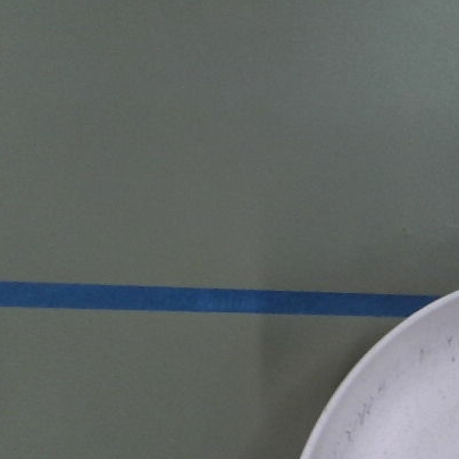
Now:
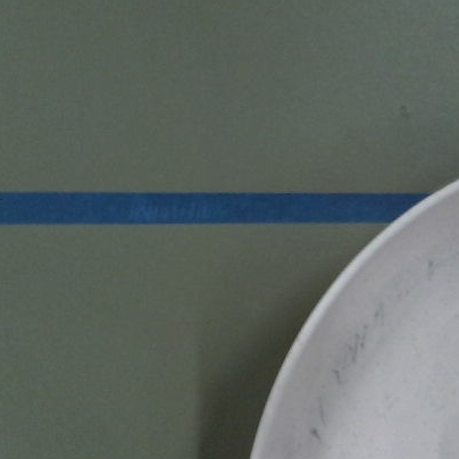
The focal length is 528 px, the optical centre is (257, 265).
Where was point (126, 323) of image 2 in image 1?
[190, 388]
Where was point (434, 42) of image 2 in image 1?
[428, 181]
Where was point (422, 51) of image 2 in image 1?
[419, 188]
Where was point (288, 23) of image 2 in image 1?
[320, 164]
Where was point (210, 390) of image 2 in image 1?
[251, 442]
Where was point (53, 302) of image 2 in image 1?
[136, 370]
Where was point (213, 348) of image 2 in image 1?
[254, 409]
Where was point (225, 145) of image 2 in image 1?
[270, 254]
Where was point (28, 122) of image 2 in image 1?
[125, 232]
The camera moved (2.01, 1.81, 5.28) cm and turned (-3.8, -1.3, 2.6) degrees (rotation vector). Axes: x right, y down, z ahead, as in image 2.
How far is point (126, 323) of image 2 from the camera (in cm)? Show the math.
Same point in image 1: (190, 388)
Lens distortion: small
Without the rotation = (190, 388) rotated by (3.8, 1.3, -2.6) degrees = (208, 354)
Parallax in x = 208 - 126 = 82 px
Pixels from centre = 208 - 257 = -49 px
Depth = (focal length * move right - pixels from centre * move ahead) / parallax = (528 * 2.01 - (-49) * 5.28) / 82 = (1061.28 - (-258.72)) / 82 = 1320 / 82 = 16.1 cm
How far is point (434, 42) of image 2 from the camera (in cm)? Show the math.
Same point in image 1: (428, 181)
Lens distortion: small
Without the rotation = (428, 181) rotated by (3.8, 1.3, -2.6) degrees = (439, 136)
Parallax in y = 136 - 42 = 94 px
Pixels from centre = 136 - 265 = -129 px
Depth = (focal length * move down - pixels from centre * move ahead) / parallax = (528 * 1.81 - (-129) * 5.28) / 94 = (955.68 - (-681.12)) / 94 = 1636.8 / 94 = 17.4 cm
